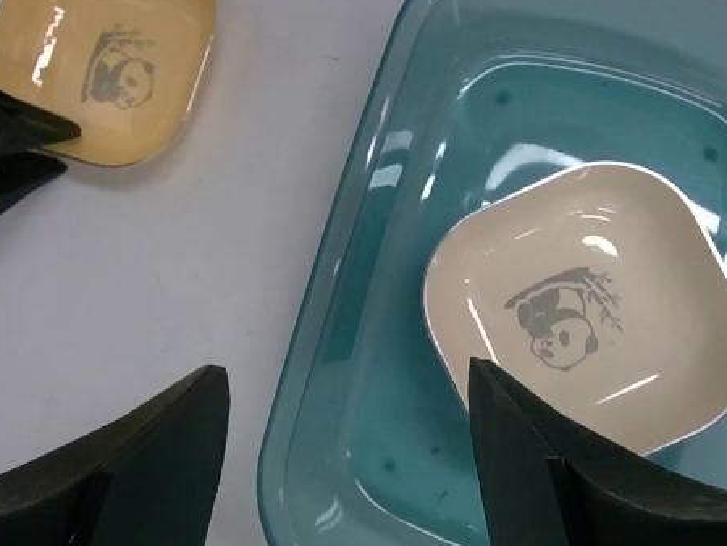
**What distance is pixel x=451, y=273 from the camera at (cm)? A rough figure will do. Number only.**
34

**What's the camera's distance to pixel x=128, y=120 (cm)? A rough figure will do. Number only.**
42

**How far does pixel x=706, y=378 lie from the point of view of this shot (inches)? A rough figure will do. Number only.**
12

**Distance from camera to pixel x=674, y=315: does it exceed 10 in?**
yes

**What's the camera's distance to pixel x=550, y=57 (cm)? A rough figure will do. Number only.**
39

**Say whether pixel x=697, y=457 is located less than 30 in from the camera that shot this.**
yes

